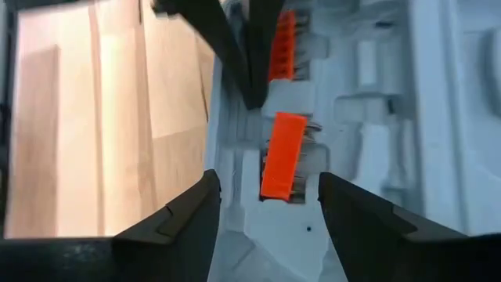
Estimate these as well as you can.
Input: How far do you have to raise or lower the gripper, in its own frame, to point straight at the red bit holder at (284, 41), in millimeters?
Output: up 59 mm
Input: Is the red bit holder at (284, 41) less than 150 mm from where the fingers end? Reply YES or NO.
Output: YES
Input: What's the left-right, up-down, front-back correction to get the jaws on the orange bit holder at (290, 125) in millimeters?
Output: right 13 mm, up 14 mm, forward 42 mm
